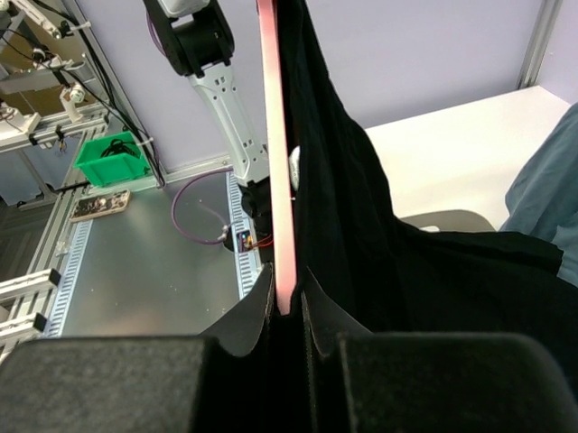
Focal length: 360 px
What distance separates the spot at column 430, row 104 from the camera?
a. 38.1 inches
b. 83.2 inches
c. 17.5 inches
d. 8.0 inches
a. 38.1 inches
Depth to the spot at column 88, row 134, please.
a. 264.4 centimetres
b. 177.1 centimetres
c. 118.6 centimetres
c. 118.6 centimetres
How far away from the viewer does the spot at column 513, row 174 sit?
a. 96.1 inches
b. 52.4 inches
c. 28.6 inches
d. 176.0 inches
c. 28.6 inches
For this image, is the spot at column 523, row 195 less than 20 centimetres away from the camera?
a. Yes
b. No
b. No
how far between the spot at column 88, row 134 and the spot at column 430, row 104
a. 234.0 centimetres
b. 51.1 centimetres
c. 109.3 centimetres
c. 109.3 centimetres
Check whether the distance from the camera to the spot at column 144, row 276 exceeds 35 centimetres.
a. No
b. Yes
b. Yes
